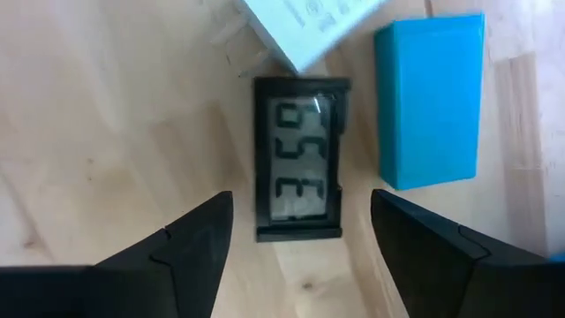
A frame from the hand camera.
the small black display located at <298, 159> measured width = 3.3cm
viewer distance to the small black display located at <298, 159> = 11.1cm
the small black display located at <298, 159> real-world length = 6.3cm
depth of the white block located at <305, 26> = 8.9cm
the teal block located at <428, 100> range from camera = 10.6cm
